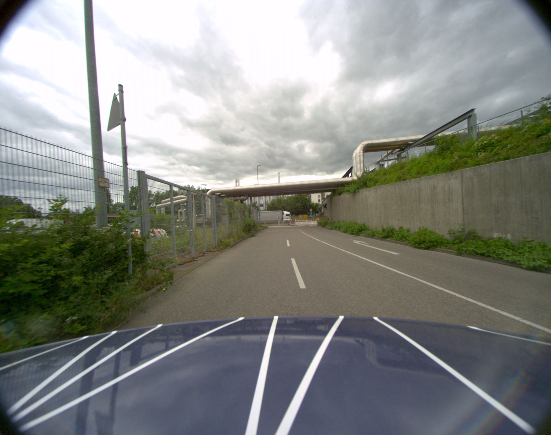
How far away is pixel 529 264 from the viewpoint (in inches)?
203

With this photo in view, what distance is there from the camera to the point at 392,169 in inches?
704

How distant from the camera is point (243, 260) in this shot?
300 inches

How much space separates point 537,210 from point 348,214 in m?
14.2

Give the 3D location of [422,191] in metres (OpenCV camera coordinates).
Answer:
(7.64, -1.46, 10.11)

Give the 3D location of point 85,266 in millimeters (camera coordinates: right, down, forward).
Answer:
(-3040, 748, 3084)

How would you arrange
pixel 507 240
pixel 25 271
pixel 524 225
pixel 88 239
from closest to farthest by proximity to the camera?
1. pixel 25 271
2. pixel 88 239
3. pixel 524 225
4. pixel 507 240

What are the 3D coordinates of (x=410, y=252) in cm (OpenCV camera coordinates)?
(588, 146, 851)

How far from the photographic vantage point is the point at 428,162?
41.7 feet

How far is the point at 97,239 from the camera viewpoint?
3457 millimetres

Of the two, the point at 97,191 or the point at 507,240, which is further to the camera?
the point at 507,240

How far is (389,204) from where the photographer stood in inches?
504

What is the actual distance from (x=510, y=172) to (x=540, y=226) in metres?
1.94

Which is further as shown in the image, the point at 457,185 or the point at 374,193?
the point at 374,193

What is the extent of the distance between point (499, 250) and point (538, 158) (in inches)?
125

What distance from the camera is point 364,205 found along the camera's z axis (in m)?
16.4

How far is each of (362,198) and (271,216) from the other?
4254 centimetres

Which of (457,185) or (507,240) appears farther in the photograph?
(457,185)

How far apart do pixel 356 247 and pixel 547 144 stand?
289 inches

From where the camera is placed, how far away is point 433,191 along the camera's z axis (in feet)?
30.9

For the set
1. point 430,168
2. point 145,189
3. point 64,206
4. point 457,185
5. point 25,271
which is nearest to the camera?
point 25,271

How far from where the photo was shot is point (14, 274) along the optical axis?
2.32 metres

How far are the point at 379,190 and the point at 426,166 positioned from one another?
3.01 meters
